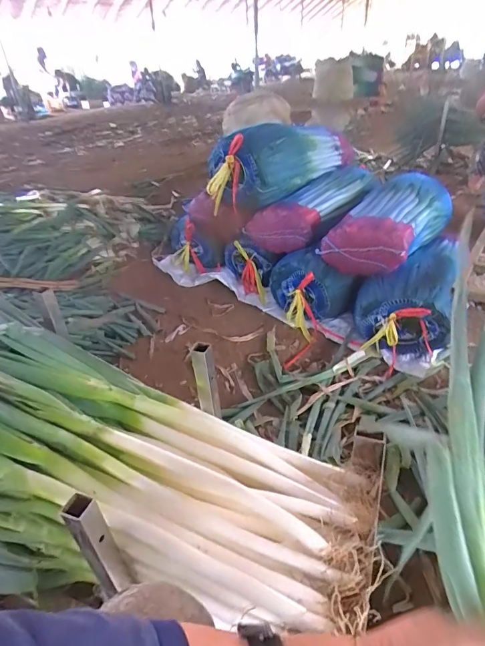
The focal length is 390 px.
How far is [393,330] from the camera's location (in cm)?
119.5

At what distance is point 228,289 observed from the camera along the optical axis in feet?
5.244

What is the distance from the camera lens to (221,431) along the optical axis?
2.051 feet

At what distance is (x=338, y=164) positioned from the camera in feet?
5.644

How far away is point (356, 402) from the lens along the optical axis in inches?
42.92

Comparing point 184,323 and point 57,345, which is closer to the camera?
point 57,345

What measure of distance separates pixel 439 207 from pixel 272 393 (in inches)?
36.70

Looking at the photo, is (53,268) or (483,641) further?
(53,268)

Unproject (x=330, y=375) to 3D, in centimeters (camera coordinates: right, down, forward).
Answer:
(25.8, 15.4, 116.0)

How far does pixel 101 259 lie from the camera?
1.831 metres

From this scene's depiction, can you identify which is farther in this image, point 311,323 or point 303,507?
point 311,323

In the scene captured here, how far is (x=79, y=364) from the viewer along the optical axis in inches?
26.49

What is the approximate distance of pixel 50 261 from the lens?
178.2 cm

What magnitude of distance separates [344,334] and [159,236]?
115.2 centimetres

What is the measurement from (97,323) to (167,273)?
47.3cm

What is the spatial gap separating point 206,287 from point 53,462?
1.190m

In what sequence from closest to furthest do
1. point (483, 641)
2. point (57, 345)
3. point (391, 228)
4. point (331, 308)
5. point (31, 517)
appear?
point (483, 641) < point (31, 517) < point (57, 345) < point (391, 228) < point (331, 308)

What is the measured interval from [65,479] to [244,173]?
1196 millimetres

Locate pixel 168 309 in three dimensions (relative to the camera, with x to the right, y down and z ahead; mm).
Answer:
(-301, -53, 1593)

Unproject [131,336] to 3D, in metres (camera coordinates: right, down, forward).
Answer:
(-0.389, 0.046, 1.388)

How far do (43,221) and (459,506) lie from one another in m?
1.903

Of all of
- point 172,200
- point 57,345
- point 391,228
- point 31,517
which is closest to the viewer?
point 31,517

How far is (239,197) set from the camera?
148.1 cm
